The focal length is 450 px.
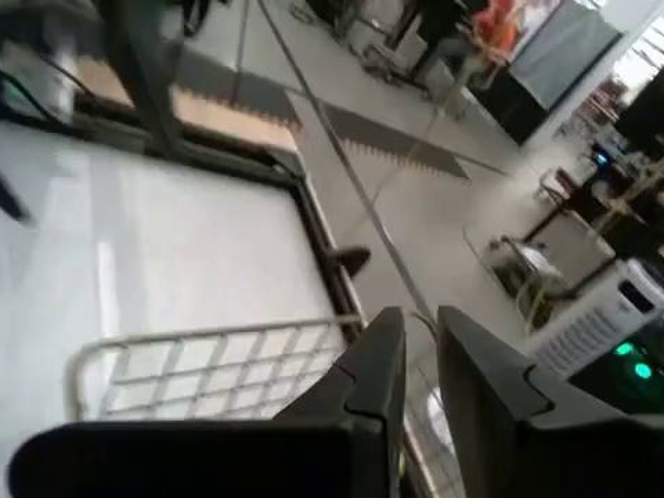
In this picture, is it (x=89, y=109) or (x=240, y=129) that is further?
(x=240, y=129)

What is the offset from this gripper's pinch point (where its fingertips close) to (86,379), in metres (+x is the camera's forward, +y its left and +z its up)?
(0.256, 0.209, -0.081)

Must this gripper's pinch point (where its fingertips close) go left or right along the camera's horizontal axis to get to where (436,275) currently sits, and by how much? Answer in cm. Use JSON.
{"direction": "right", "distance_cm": 59.3}

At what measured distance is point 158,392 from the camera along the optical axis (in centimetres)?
38.4

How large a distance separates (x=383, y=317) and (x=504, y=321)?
9.041ft

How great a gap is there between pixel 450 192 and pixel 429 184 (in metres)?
0.223

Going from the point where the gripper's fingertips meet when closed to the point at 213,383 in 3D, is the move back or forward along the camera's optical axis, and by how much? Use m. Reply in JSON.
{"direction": "forward", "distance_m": 0.306}

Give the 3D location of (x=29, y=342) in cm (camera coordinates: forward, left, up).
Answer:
(36.1, 22.6, -7.0)

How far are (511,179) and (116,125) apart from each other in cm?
493.2

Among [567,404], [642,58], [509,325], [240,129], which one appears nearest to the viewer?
[567,404]

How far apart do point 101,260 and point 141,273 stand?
1.41 inches

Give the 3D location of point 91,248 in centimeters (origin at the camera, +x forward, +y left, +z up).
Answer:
(44.6, 22.4, 0.0)

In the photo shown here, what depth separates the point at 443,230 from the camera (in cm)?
306.9

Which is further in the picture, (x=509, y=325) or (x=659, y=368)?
(x=509, y=325)

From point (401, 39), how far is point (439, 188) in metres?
2.617

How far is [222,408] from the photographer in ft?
1.314

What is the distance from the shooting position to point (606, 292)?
50.86 inches

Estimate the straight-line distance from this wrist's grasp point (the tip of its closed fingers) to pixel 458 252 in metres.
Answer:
2.971

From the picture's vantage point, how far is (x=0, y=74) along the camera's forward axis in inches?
18.42

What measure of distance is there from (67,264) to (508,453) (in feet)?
1.454

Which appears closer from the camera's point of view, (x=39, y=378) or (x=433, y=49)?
(x=39, y=378)

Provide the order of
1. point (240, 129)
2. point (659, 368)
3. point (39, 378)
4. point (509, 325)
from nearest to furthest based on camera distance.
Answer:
point (39, 378), point (240, 129), point (659, 368), point (509, 325)

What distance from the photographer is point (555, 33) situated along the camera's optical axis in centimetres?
492.3

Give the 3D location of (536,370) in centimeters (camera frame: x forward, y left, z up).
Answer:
(6.9, -3.3, -2.0)

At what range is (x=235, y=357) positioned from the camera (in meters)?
0.443

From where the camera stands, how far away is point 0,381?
13.16 inches

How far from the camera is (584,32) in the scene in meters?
4.790
